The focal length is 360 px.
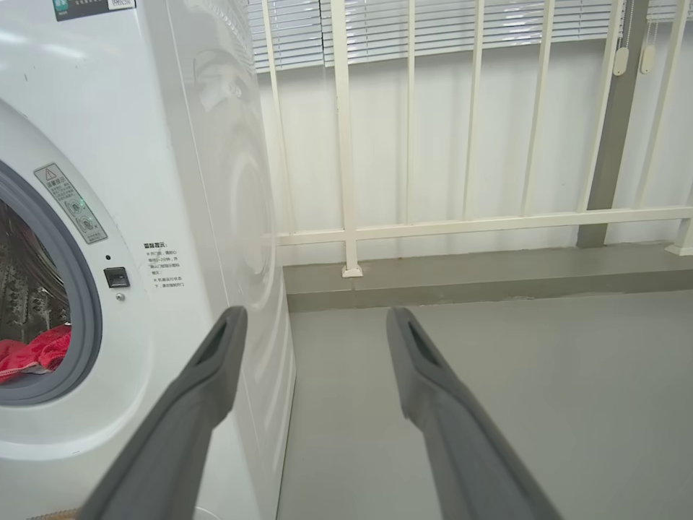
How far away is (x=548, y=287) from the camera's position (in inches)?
49.71

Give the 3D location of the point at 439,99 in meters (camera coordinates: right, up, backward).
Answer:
(0.323, 0.562, -1.327)

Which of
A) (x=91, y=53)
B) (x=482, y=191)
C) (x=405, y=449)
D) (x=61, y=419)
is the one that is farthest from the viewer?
(x=482, y=191)

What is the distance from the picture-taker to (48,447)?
41.5 cm

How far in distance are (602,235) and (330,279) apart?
1.097 m

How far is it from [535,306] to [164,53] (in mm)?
1249

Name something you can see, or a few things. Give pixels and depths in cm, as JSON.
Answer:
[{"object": "white railing", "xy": [494, 216], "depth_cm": 143.4}]

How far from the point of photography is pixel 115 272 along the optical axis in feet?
1.132

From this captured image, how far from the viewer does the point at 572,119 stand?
52.99 inches

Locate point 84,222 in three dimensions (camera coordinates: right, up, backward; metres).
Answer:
(-0.262, 0.039, -0.327)

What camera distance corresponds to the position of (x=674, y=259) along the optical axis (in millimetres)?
1336

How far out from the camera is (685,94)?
124.7 centimetres

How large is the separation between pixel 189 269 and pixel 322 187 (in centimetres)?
110.5

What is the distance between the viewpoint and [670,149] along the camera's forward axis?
130.3 cm

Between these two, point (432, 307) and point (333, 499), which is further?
point (432, 307)

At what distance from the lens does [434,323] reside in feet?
3.788

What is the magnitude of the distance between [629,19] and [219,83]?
4.516 feet

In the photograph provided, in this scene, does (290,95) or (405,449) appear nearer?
(405,449)
